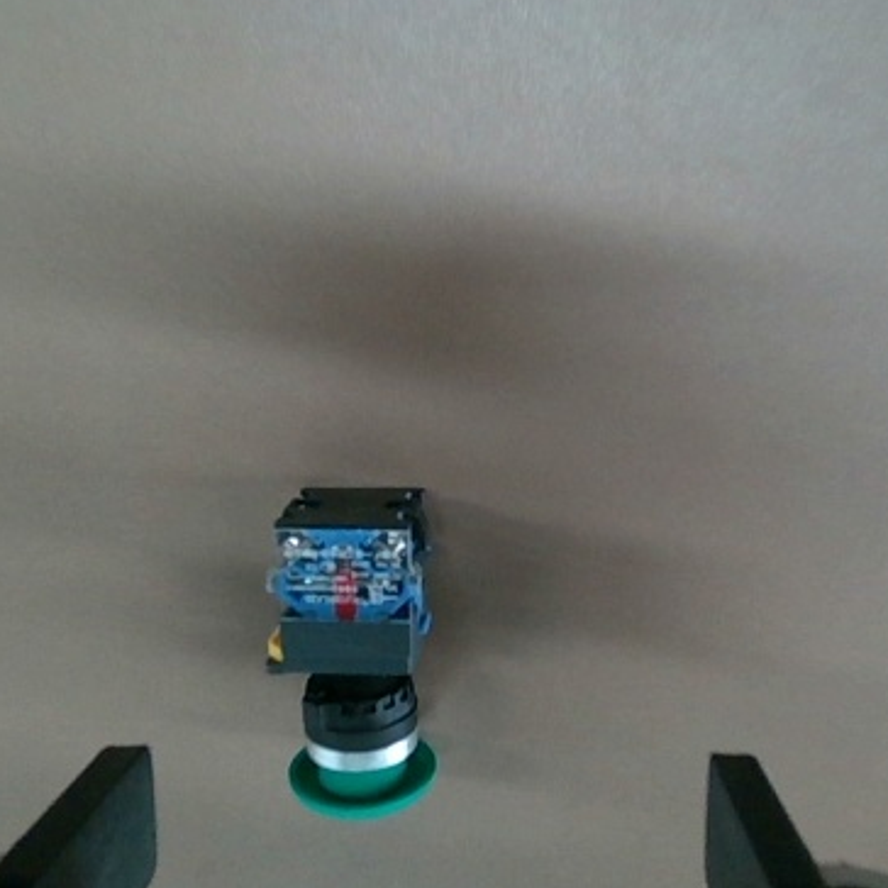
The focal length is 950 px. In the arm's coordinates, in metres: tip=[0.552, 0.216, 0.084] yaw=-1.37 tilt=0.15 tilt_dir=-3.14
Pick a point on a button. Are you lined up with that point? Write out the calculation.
Button: pixel (357, 650)
Spot straight below the gripper: (466, 571)
Error right in the image ≈ -0.025 m
Error up in the image ≈ -0.008 m
Image right, in the arm's axes = (cos(yaw), sin(yaw)) = (cos(-1.37), sin(-1.37)) = (0.199, -0.980)
Image up, in the arm's axes = (-sin(yaw), cos(yaw)) = (0.980, 0.199)
Move = error right · image right + error up · image up = -0.025 · (0.199, -0.980) + (-0.008) · (0.980, 0.199) = (-0.013, 0.023) m
Target = tip + move = (0.552, 0.216) + (-0.013, 0.023) = (0.539, 0.239) m
Length of the move = √((-0.013)² + 0.023²) = 0.026 m
Lined up (within 0.02 m)? 0.026 ≥ 0.02, so no
